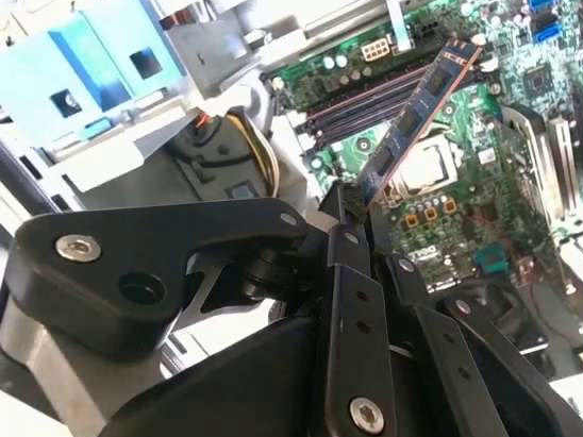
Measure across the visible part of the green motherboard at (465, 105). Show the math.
True span ≈ 25.0 cm
Edges: (419, 7), (546, 275)
Span in the image = √((546 - 419)² + (275 - 7)²) = 297 px
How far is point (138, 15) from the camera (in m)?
0.171
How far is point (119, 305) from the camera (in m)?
0.064
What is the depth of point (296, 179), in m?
0.381
